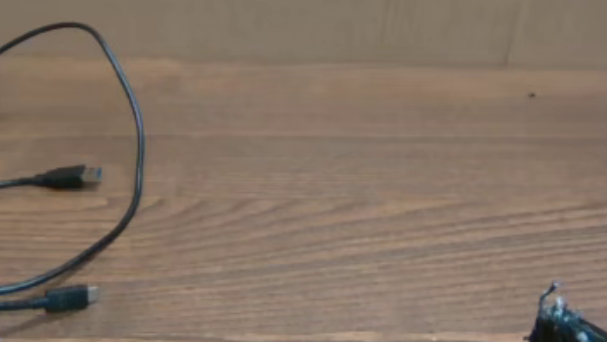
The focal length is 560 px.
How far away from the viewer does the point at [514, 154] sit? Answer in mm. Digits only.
484

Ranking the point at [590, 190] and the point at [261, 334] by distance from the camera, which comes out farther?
point at [590, 190]

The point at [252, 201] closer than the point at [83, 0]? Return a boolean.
true

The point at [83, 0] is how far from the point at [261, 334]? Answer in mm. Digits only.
422

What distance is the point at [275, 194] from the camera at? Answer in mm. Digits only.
414

